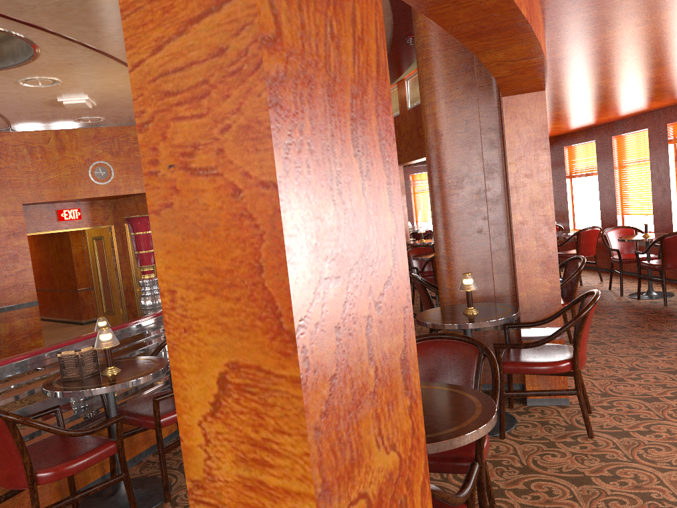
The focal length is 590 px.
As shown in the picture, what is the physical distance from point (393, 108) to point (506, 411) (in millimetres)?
6924

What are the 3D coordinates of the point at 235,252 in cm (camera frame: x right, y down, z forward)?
(-14, 0, 83)

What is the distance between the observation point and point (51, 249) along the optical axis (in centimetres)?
1294

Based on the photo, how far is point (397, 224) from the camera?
103cm

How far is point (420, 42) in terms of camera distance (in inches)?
170

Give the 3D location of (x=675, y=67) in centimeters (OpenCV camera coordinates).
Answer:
(263, -145, 463)

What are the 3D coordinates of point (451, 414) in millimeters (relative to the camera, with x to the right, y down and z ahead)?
(390, 552, 2031)

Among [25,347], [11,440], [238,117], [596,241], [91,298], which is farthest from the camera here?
[91,298]

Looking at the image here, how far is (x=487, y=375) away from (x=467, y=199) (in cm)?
130

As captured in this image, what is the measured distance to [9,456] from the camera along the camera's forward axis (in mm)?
2575

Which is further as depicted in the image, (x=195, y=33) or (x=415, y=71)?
(x=415, y=71)

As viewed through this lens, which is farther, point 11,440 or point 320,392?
point 11,440

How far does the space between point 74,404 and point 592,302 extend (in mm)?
3019

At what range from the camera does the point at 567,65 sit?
4.07m

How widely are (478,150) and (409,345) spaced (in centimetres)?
342

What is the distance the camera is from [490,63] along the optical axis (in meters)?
2.77

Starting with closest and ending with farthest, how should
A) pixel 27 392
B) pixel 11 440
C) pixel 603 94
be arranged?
1. pixel 11 440
2. pixel 27 392
3. pixel 603 94

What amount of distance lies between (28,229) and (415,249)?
6315mm

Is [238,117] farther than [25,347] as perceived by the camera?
No

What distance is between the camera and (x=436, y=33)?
4218mm

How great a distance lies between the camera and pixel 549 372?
11.1 feet

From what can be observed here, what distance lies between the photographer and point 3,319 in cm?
895

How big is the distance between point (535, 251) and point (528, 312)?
41cm
